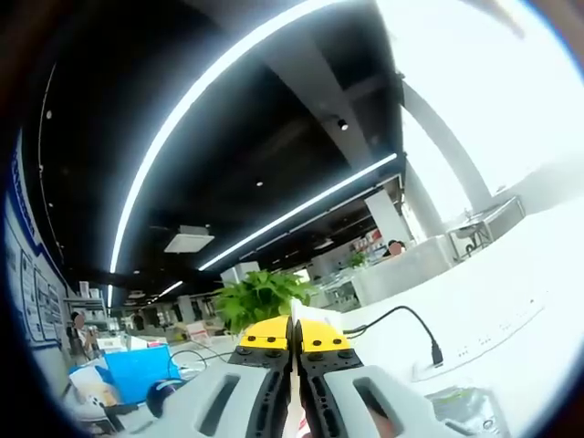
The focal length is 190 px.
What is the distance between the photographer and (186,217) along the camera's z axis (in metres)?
3.123

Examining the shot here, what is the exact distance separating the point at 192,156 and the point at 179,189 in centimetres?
68.3

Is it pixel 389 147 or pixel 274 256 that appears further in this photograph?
pixel 274 256

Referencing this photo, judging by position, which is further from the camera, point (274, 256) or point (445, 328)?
point (274, 256)

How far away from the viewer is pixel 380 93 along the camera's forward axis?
217.4cm

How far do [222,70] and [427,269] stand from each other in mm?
1926

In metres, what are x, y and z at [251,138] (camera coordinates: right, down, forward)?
(-0.684, -1.139, 2.290)

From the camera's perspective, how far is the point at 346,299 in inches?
155.50

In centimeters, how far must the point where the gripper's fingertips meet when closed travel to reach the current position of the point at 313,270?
509.7

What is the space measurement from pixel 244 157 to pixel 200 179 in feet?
2.443

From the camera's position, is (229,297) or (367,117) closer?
(229,297)

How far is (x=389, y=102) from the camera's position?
7.756ft

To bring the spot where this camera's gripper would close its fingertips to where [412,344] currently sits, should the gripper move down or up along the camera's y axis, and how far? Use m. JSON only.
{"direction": "down", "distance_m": 0.185}

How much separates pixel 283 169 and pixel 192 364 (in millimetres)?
2934

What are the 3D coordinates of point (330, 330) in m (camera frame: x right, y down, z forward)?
(0.013, 0.051, 0.083)

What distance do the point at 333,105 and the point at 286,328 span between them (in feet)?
8.686

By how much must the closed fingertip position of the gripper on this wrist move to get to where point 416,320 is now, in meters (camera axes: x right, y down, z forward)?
(0.276, 0.188, 0.259)

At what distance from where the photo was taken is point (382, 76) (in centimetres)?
189.3

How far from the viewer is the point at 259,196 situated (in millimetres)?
3488

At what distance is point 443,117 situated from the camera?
146.1 centimetres

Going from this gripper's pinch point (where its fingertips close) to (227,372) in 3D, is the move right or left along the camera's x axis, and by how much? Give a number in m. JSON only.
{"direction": "left", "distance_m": 0.038}

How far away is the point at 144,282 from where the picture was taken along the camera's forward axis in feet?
13.933

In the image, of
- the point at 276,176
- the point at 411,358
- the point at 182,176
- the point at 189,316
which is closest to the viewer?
the point at 411,358

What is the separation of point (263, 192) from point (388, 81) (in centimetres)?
279.2

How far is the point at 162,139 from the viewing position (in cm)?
137.6

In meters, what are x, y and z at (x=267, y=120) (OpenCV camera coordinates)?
(-0.447, -1.300, 2.135)

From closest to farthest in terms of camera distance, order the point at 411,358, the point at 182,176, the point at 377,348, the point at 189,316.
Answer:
1. the point at 411,358
2. the point at 377,348
3. the point at 182,176
4. the point at 189,316
